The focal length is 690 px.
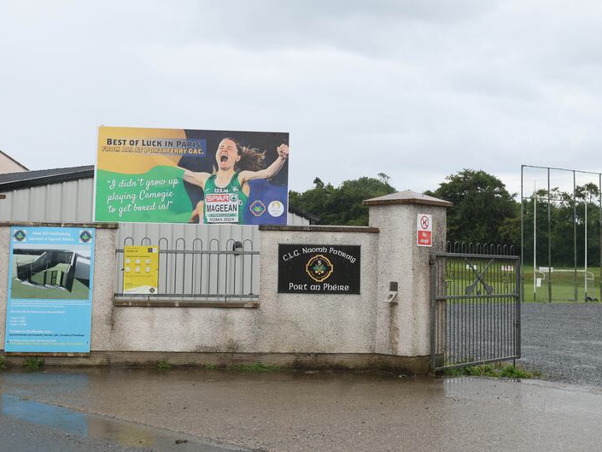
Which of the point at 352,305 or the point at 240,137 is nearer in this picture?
the point at 352,305

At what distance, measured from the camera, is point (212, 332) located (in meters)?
9.52

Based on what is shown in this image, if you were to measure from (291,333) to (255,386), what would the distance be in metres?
1.39

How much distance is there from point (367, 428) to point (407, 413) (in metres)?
0.81

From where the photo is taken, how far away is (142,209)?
12.4 m

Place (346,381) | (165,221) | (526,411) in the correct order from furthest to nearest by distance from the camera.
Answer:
(165,221), (346,381), (526,411)

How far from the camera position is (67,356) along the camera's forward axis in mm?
9475

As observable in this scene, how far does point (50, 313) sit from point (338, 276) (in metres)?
4.01

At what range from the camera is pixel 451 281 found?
9762 millimetres

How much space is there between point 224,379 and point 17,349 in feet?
9.82

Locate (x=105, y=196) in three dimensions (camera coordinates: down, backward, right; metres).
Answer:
(-0.53, -12.33, -3.48)

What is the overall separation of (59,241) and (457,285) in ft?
18.3

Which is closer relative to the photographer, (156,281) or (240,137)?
(156,281)

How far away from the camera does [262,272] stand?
9.66 meters

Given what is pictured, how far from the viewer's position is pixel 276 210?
1243 cm

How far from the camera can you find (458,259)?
381 inches

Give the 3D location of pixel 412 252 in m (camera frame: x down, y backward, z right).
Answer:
(0.36, -9.40, 1.52)

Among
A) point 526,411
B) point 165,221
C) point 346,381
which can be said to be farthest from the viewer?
point 165,221

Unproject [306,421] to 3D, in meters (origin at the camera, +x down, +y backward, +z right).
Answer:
(1.85, -6.53, 0.06)

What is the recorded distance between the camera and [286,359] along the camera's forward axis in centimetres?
951

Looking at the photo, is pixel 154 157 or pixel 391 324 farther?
pixel 154 157

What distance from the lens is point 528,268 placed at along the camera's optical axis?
38321mm

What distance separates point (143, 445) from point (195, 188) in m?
7.24
